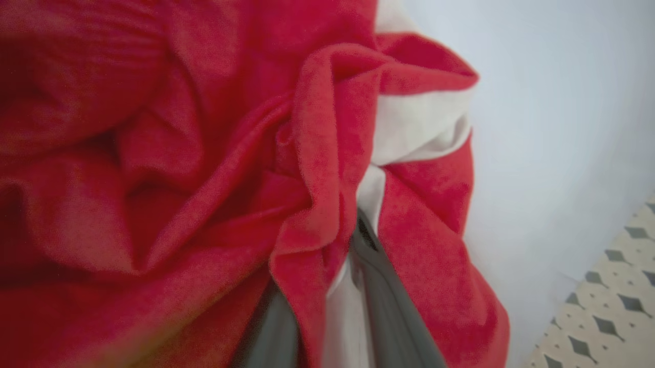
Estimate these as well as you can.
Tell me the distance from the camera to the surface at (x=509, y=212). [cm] 22.6 cm
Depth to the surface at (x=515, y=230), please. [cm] 23.2 cm
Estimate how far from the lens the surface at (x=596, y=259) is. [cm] 25.2 cm
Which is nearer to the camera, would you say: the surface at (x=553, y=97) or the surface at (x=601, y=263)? The surface at (x=553, y=97)
